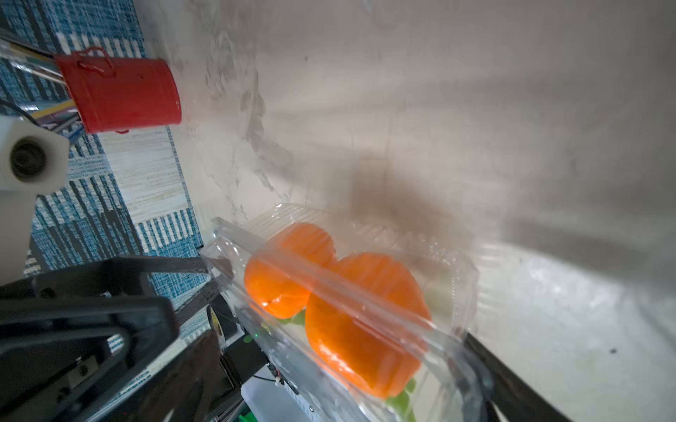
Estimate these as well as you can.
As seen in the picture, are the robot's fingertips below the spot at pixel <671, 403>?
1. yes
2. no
2.
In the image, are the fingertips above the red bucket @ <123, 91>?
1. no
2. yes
1.
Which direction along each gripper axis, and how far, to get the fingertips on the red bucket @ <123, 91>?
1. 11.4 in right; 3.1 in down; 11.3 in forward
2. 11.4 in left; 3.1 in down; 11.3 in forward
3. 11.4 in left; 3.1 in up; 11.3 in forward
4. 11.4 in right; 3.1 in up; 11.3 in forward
3.
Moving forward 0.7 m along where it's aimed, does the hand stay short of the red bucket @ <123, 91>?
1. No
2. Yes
1.
